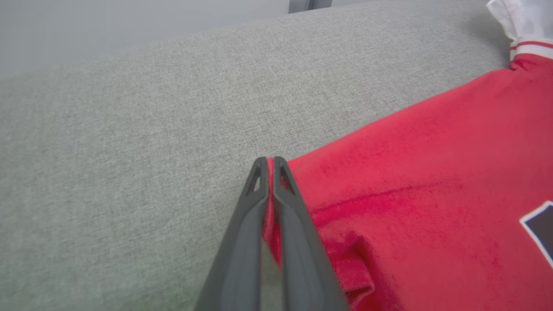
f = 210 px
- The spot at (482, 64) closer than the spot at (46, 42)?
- yes
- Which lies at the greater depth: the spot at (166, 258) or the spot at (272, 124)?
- the spot at (272, 124)
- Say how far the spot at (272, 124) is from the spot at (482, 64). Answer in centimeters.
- 19.6 centimeters
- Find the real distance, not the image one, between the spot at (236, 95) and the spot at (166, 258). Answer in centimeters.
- 11.1 centimeters
